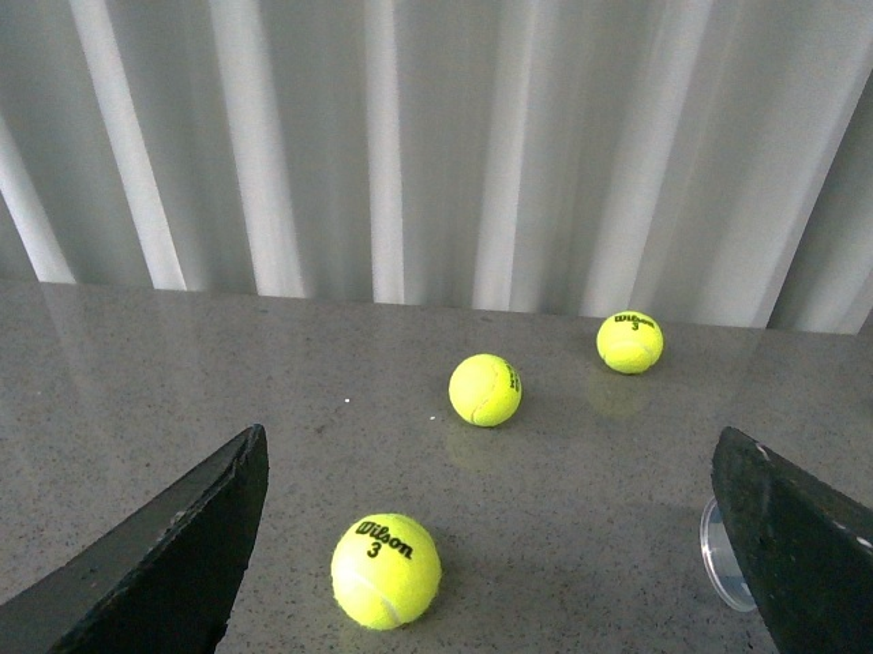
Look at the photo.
L/R of the yellow tennis ball at [386, 571] w.r.t. gripper: left
the yellow tennis ball at [386, 571] forward offset from the fingertips along the gripper's axis (metres): 0.132
wrist frame vert delta from the tool axis to the yellow tennis ball at [386, 571] (metres; count up as positive): -0.214
